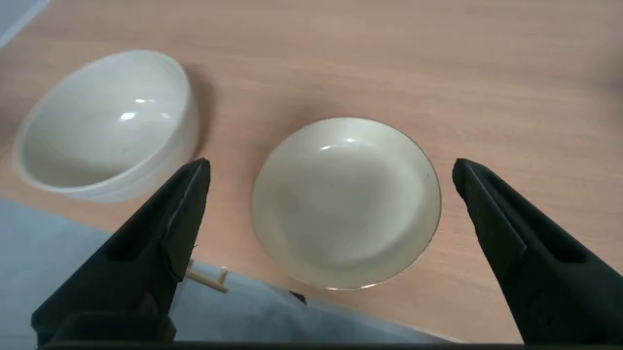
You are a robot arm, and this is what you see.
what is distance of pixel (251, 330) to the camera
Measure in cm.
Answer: 89.4 centimeters
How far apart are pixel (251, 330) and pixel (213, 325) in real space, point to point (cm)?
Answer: 11.6 centimeters
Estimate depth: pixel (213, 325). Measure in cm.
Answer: 91.6 centimeters
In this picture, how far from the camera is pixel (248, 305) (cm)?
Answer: 92.7 centimeters
